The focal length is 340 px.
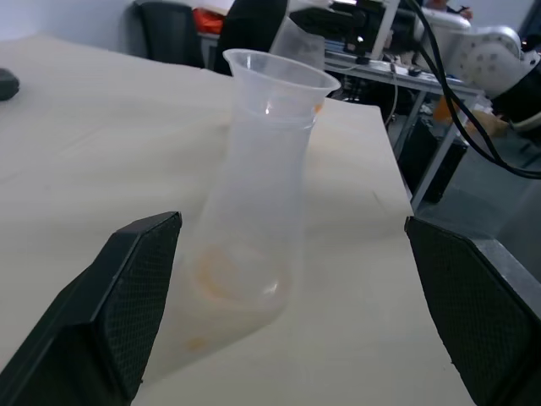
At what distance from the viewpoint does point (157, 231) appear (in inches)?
3.21

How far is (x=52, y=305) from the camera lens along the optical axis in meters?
0.059

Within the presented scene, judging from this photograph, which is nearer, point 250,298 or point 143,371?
point 143,371

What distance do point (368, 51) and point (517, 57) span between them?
0.466ft

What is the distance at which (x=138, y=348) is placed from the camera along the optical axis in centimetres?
6.9

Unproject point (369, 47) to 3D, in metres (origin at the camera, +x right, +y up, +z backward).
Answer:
(0.104, 0.162, -0.342)

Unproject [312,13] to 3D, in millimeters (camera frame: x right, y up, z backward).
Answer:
(44, 196, -338)

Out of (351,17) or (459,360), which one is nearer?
(459,360)

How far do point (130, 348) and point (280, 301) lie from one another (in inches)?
7.08

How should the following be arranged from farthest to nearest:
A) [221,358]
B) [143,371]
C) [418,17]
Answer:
[418,17] → [221,358] → [143,371]

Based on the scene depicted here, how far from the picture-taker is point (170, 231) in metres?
0.092

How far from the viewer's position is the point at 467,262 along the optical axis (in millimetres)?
72

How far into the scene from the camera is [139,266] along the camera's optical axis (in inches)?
2.74

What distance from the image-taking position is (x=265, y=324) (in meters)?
0.219

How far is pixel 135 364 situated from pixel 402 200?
1.289 ft

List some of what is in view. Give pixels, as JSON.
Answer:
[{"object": "bottle", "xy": [253, 212]}]

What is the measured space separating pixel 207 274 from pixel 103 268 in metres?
0.186

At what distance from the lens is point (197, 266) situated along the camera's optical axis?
250 mm
